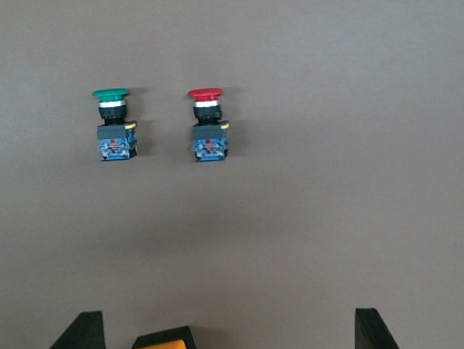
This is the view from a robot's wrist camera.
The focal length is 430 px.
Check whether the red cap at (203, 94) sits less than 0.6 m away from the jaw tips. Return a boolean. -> true
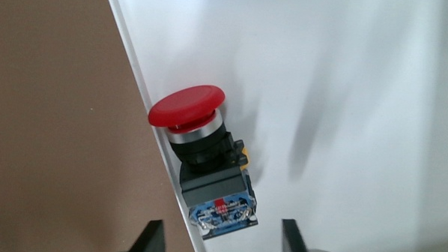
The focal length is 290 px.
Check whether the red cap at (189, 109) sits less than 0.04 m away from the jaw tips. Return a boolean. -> false
